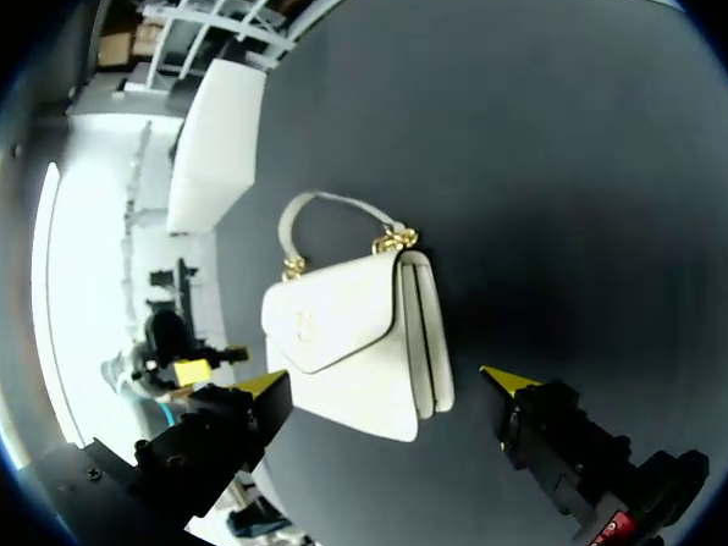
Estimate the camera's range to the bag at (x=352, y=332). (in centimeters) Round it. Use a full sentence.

The camera sees the bag at (x=352, y=332) at a depth of 18cm.

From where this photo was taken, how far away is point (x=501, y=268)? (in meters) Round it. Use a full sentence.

The camera sees point (x=501, y=268) at a depth of 0.16m.

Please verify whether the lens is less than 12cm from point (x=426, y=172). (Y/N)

N

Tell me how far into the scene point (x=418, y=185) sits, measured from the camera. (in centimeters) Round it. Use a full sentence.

In camera coordinates, point (x=418, y=185) has a depth of 21cm.

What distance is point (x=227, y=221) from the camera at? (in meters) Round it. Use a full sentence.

Seen from the camera, point (x=227, y=221) lies at a depth of 0.55m.

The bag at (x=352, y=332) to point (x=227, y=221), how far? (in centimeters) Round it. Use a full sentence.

The vector from the bag at (x=352, y=332) to point (x=227, y=221) has a length of 51cm.

